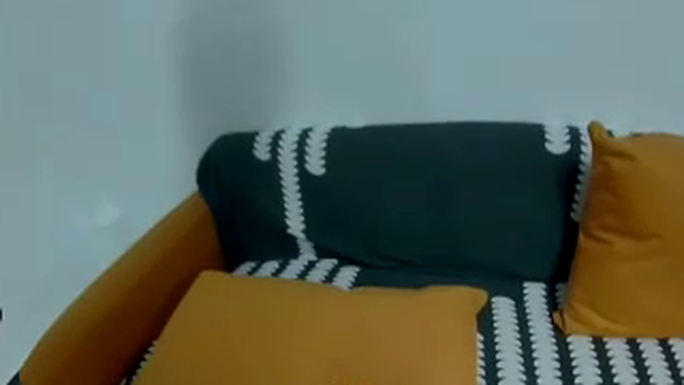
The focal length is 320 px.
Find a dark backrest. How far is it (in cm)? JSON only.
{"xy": [467, 193], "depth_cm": 56.6}
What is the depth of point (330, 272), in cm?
71.3
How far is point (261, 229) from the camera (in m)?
0.75
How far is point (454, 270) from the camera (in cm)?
63.4
